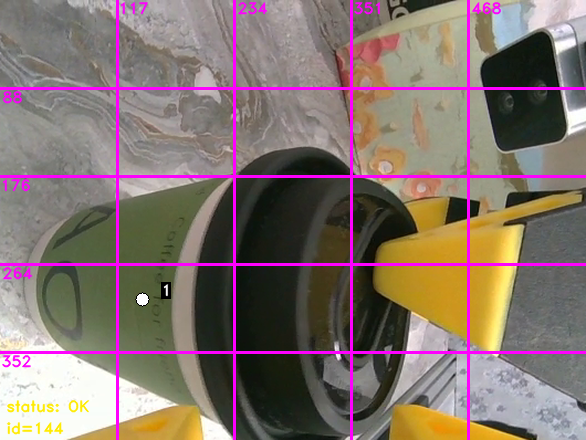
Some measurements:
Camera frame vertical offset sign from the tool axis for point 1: up
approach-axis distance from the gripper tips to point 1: 0.7 inches
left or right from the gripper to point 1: left
